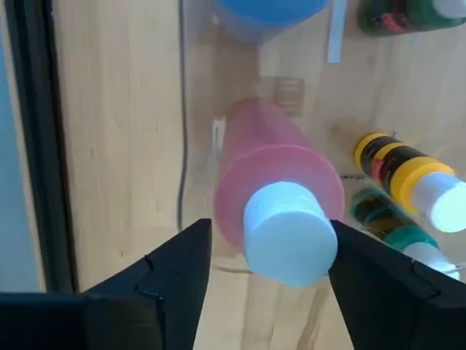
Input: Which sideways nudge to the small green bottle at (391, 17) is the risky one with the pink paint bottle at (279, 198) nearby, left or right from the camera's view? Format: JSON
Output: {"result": "left"}
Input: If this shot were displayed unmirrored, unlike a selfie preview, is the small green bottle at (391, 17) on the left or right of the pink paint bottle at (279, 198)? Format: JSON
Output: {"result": "right"}
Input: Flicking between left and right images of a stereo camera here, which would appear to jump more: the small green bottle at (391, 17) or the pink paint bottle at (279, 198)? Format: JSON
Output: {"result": "the pink paint bottle"}
